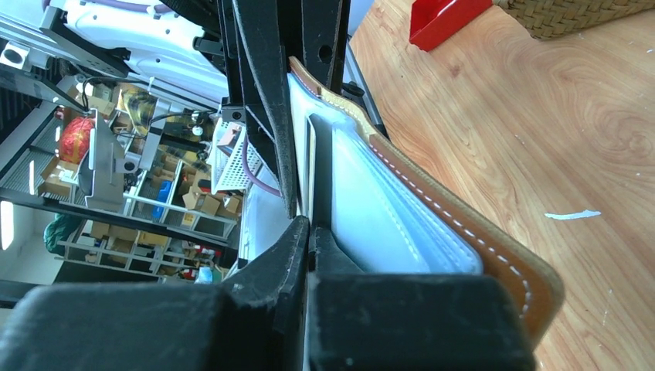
> What's the depth to the surface at column 588, row 119 in centimetres?
roughly 23.4 centimetres
> does the surface at column 251, row 317 sit further than 7.9 centimetres away from the lens
nope
> If you stretched a string from the surface at column 473, row 15 straight to the surface at column 594, row 287, how long would it be in centimetres?
roughly 29.9 centimetres
> distance from the surface at column 251, row 317 to the surface at column 196, row 236 in centimetres?
roughly 468.7 centimetres
> Estimate the distance from the camera to the surface at column 550, row 148. I need it in centimetres.
roughly 25.2 centimetres
